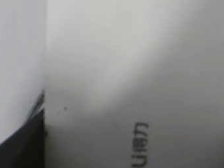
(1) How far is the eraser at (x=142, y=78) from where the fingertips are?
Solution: 31 millimetres
